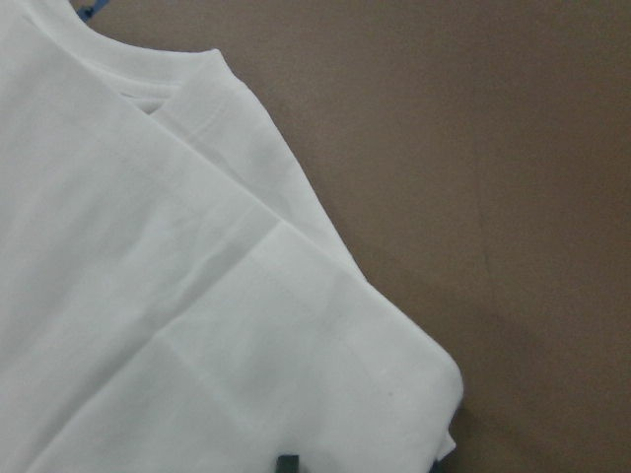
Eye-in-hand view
Pixel (256, 105) — depth? Round it.
0.19 m, roughly.
How far off is pixel (71, 95) from whoever took this picture? Round it.
Depth: 0.21 m.
Estimate the distance between the camera and pixel (443, 181). Round it.
Approximately 0.18 m.
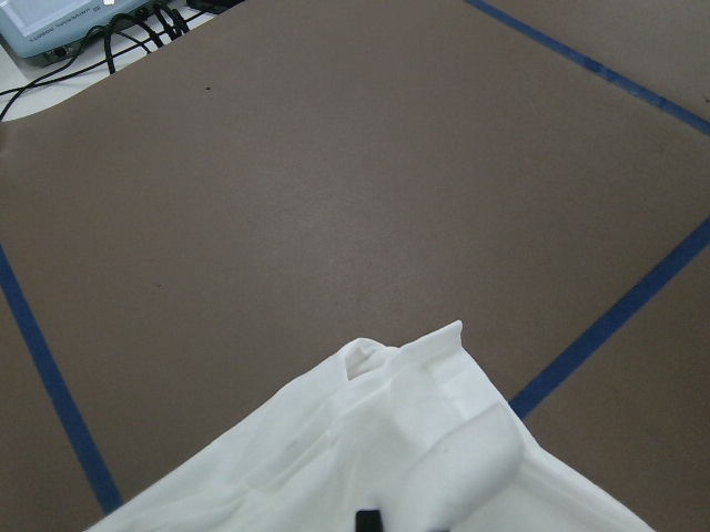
Pixel (269, 429) — depth? Round it.
0.25 m, roughly.
How far off is pixel (235, 60) from whoever took this picture? Round it.
Depth: 0.42 m.
Estimate the distance between the camera and pixel (343, 279). Round it.
Approximately 0.29 m.
